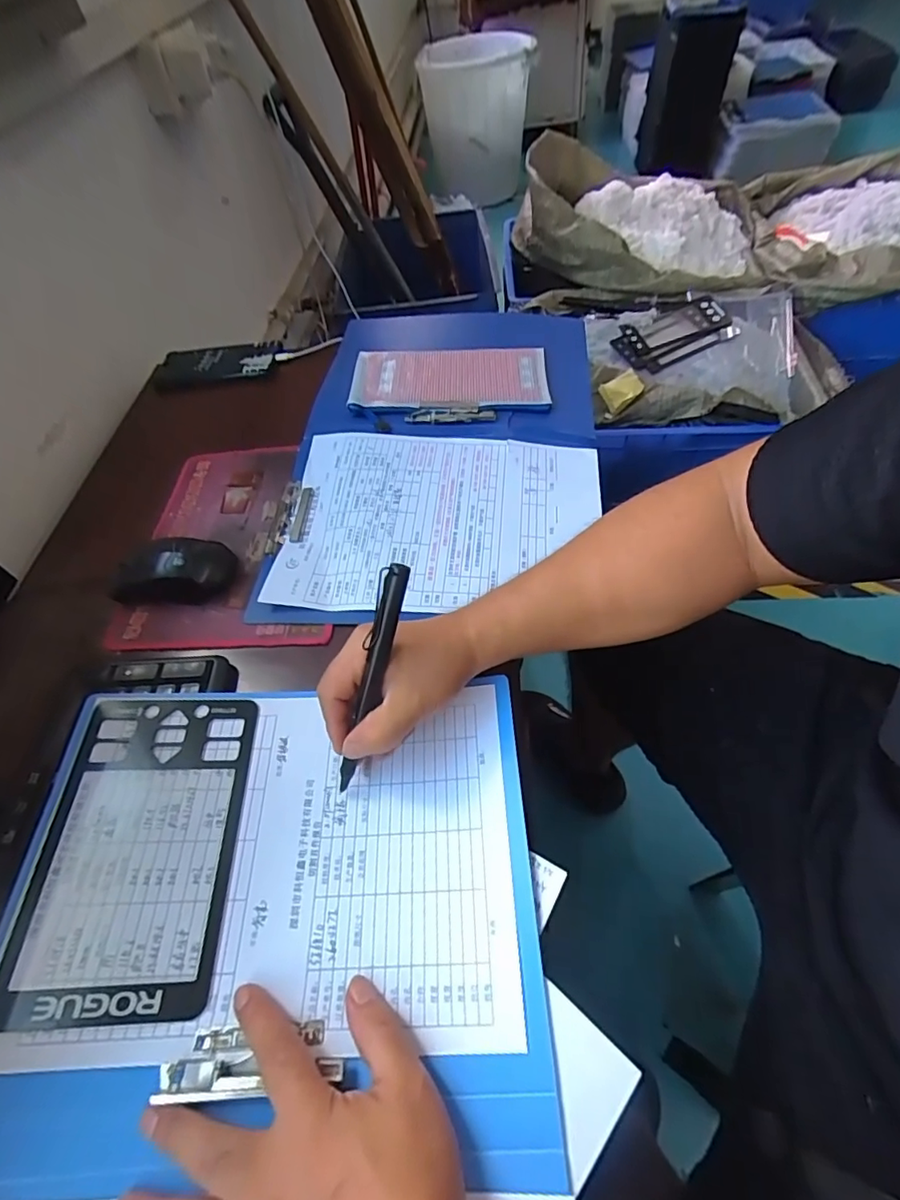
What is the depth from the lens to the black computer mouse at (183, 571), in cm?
48.2
